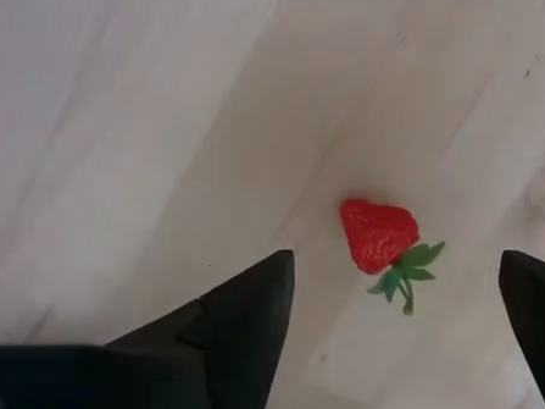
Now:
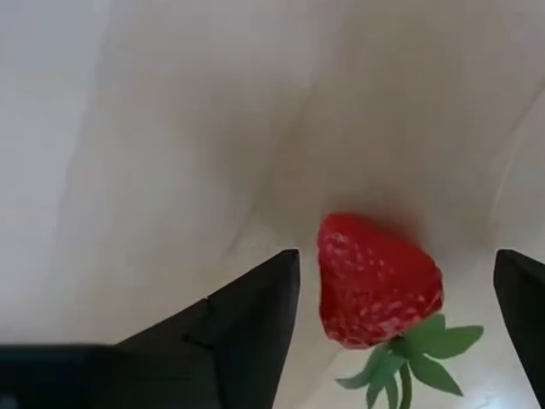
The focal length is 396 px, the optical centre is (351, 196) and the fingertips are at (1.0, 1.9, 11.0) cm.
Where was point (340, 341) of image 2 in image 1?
[364, 271]
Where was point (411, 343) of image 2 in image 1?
[404, 262]
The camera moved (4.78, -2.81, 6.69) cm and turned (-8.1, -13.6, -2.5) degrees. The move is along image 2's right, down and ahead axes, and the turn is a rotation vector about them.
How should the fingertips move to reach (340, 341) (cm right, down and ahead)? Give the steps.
Match in image 1: (364, 271)
Lens distortion: small
With the camera's turn undone = (364, 271) rotated by (8.1, 13.6, 2.5) degrees = (458, 218)
Shift in y = 218 - 341 = -123 px
Pixels from centre = 218 - 196 = 22 px
Depth = (focal length * move down - pixels from centre * move ahead) / shift = (396 * (-2.81) - 22 * 6.69) / (-123) = (-1112.76 - 147.18) / (-123) = -1259.94 / (-123) = 10.2 cm
Right of the camera = (x - centre x) * depth / focal length = (340 - 351) * 10.2 / 396 = -0.3 cm
Down from the camera = (y - centre y) * depth / focal length = (341 - 196) * 10.2 / 396 = 3.7 cm
Offset = (right, down, depth) - fingertips = (-0.3, 3.7, 10.2) - (1.0, 1.9, 11.0) = (-1.3, 1.8, -0.8) cm
Between the fingers? maybe
